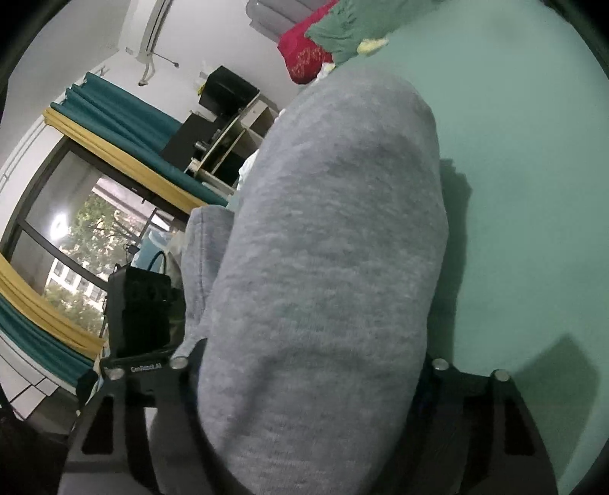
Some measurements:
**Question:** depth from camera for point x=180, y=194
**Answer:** 1.4m

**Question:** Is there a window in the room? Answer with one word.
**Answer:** Yes

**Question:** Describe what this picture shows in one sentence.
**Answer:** A gripper holds a bundle of grey cloth over a light green surface, with cushions, a shelf with dark items on it, and a window with teal and yellow curtains in the background.

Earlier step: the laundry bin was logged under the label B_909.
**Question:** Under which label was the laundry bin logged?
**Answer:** B_909

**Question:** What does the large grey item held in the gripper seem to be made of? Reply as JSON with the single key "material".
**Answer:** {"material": "fabric"}

